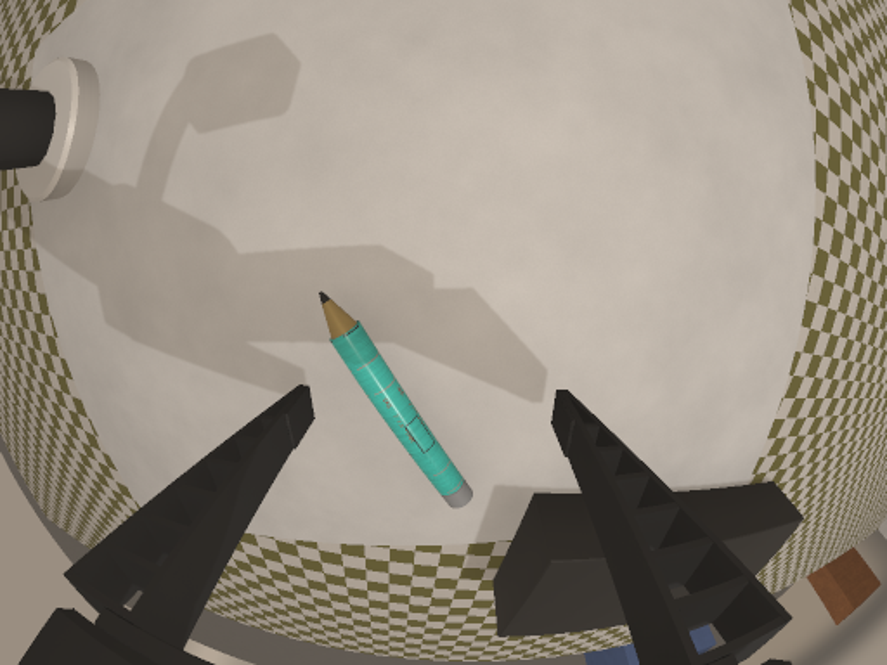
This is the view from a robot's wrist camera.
If I'm the end effector, what's the offset to the marker from my fingertips? I need it in cm. -> 1.5cm to the left; 0.2cm up; 0.2cm back
So if I just push forward from here, do I pass within 3.8cm of the spot at pixel (470, 189)? (Y/N) -> N
how far is the spot at pixel (480, 269) in front of gripper along the direction its pointing
I need it in cm. -> 1.1cm
Is the target, the box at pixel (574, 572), left or right of where the fingers are? -> right
